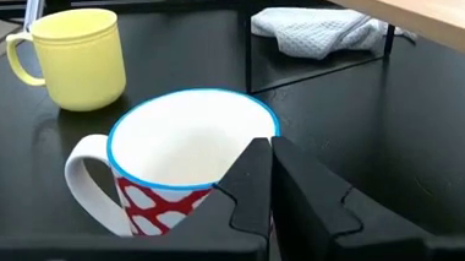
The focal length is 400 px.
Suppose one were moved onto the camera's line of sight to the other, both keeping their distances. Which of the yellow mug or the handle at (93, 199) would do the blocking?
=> the handle
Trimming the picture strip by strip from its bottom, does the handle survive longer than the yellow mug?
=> no
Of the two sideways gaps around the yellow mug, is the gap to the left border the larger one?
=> no
